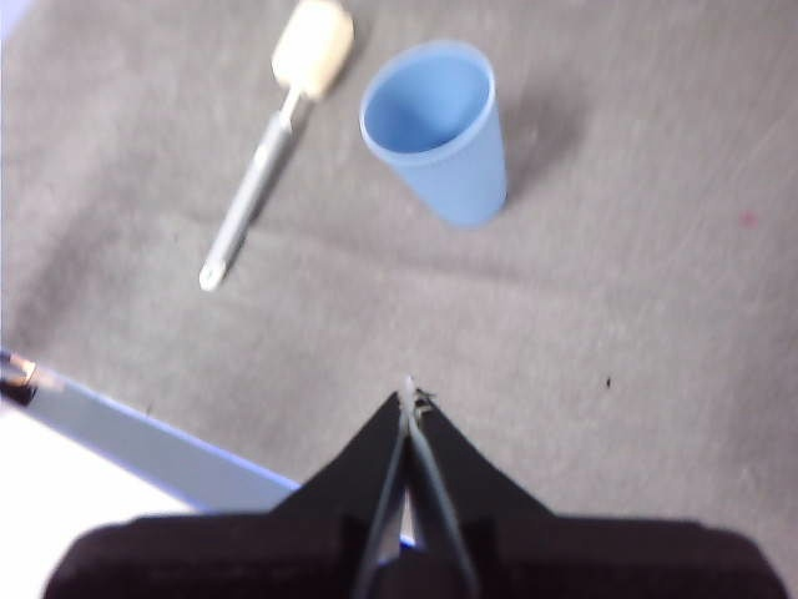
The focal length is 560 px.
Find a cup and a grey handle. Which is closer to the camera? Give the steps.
Cup: at (430, 125), depth ≈ 39.9 cm
Grey handle: at (264, 162), depth ≈ 49.3 cm
Comparison: 39.9 < 49.3
Answer: cup
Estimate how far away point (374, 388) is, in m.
0.394
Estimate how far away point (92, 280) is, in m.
0.535
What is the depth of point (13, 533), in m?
0.455
